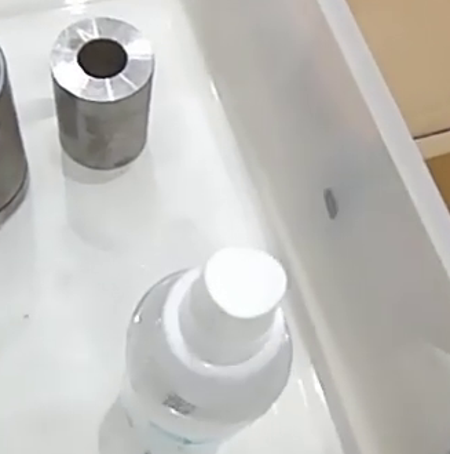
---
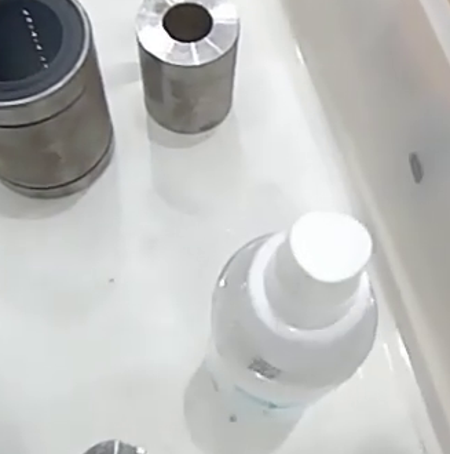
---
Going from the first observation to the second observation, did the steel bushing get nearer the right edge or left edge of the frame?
right edge
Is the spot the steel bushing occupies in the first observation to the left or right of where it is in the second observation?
left
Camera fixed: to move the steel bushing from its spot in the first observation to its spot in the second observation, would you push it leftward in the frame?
no
